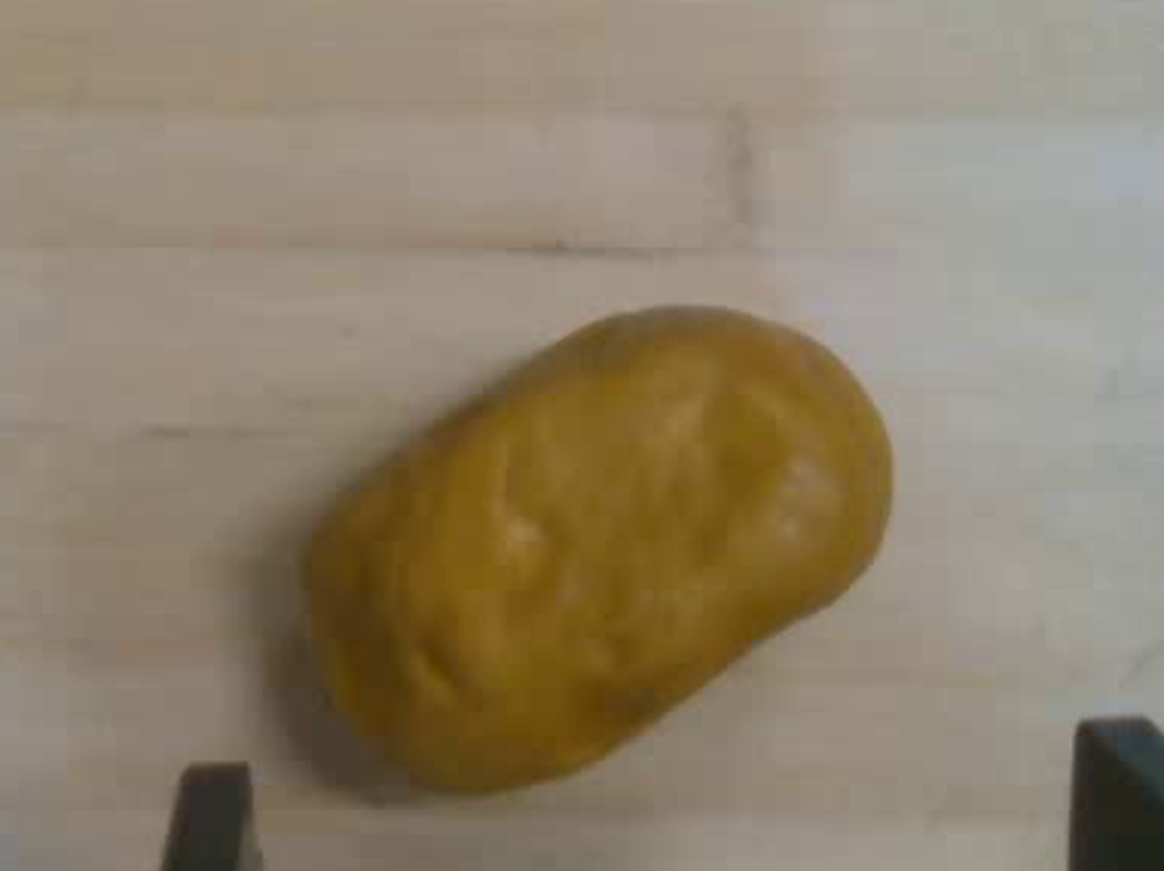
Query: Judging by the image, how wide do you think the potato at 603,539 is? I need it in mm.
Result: 55 millimetres.
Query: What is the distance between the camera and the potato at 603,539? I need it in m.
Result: 0.258 metres.
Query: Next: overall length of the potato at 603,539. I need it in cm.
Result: 9.0 centimetres.
